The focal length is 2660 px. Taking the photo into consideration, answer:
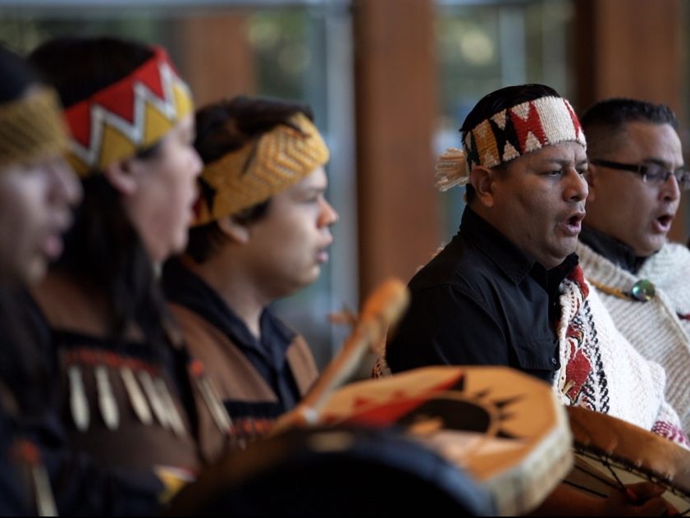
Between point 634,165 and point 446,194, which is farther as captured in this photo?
point 446,194

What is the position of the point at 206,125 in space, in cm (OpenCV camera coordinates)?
(-24, -23, 460)

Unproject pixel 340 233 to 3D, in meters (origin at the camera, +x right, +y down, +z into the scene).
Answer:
(-0.02, -0.12, 12.18)

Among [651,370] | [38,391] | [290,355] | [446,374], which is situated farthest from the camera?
[651,370]

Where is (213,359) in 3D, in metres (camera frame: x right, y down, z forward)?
(-0.22, 0.17, 4.44)

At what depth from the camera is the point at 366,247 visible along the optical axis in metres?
11.9

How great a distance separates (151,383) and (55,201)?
2.08ft

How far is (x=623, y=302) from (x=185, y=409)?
3440mm

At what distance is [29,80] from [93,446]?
0.63 m

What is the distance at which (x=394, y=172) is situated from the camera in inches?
464

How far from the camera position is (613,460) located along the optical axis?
4.53m

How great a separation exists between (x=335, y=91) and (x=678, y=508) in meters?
7.82

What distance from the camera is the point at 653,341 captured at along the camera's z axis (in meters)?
7.27

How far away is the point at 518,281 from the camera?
6.02 meters

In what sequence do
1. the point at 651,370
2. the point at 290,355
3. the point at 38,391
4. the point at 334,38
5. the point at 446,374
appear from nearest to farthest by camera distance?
1. the point at 38,391
2. the point at 446,374
3. the point at 290,355
4. the point at 651,370
5. the point at 334,38

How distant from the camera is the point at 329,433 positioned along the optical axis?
2996mm

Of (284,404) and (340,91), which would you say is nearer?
(284,404)

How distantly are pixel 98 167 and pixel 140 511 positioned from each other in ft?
1.76

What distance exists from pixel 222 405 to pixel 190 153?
518 mm

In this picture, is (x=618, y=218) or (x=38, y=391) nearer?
(x=38, y=391)

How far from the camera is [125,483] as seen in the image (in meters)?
3.54

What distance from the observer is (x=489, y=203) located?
619 cm

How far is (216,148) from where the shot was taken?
179 inches
